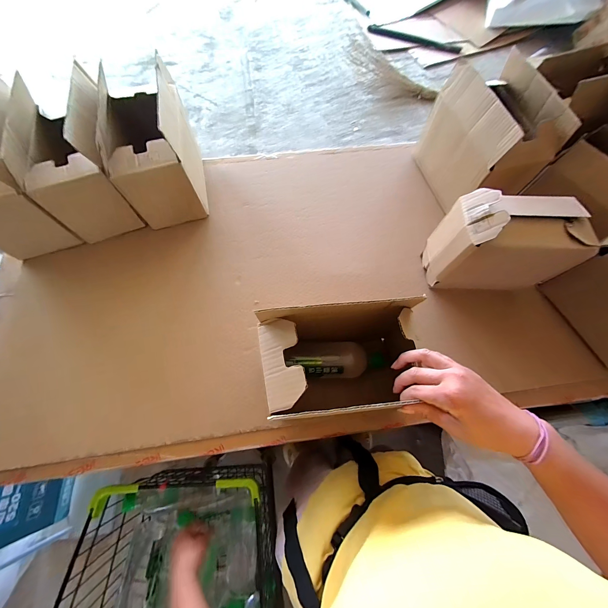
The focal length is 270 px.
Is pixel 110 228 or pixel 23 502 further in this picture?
pixel 23 502

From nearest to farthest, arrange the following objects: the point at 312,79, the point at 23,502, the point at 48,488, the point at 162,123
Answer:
the point at 162,123 < the point at 23,502 < the point at 48,488 < the point at 312,79

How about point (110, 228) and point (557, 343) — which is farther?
point (110, 228)

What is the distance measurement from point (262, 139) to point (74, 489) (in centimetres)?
205.3

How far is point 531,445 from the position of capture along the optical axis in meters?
0.254

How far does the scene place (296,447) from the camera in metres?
1.104

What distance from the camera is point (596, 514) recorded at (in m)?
0.244

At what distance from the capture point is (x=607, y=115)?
525mm

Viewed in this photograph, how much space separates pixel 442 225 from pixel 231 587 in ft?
2.766

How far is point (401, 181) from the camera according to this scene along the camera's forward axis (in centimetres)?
63.6

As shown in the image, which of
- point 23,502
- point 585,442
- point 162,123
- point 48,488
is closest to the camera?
point 162,123

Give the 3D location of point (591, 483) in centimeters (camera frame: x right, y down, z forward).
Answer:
(26.7, 16.8, 25.0)

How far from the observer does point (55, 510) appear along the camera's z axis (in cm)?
94.8

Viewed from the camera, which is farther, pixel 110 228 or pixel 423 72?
pixel 423 72

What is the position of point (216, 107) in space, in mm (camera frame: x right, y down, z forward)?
(-603, -1364, 1863)

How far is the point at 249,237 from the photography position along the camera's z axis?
0.637 m

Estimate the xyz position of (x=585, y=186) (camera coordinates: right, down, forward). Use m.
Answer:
(0.569, -0.238, 0.544)

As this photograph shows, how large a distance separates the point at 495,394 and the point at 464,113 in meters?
0.553

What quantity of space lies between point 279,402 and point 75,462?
406 millimetres

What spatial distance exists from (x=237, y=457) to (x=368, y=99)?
7.772ft

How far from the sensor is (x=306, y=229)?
0.637 m

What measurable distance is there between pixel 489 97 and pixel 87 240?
85.8 cm

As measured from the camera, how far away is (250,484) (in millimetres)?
504
